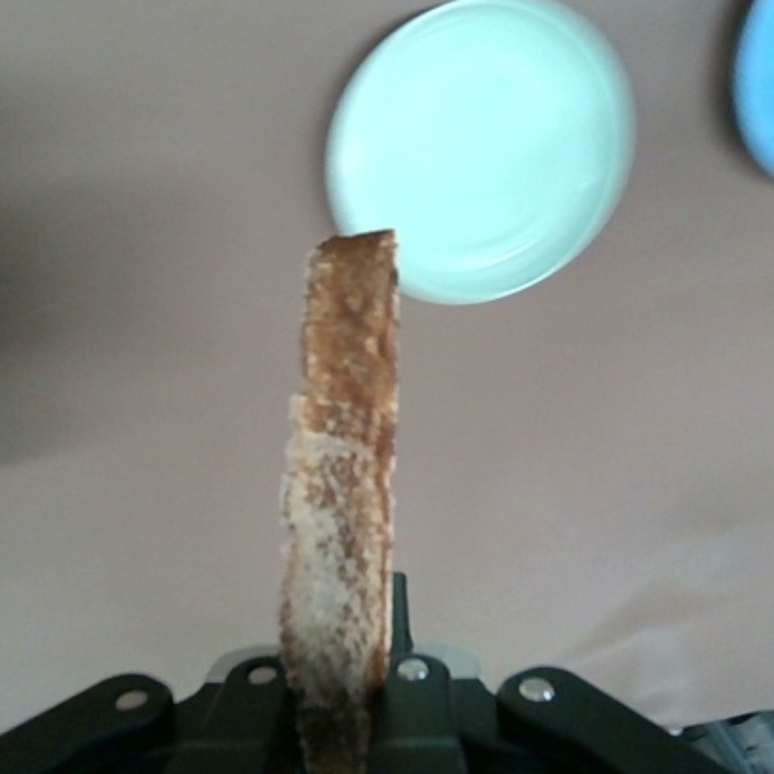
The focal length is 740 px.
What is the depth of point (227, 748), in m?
0.092
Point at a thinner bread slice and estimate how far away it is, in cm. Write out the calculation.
Position in the image: (335, 619)
Edge pixels: (282, 506), (390, 509)
Apparent size = sqrt((390 - 282)^2 + (509 - 506)^2) = 108 px
Actual size: about 1.6 cm
Distance from the camera = focal length * actual size / apparent size = 740 * 1.6 / 108 = 11.0 cm
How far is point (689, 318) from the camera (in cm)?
60.4
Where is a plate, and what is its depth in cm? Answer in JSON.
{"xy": [483, 128], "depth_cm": 48.5}
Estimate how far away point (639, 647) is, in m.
0.781
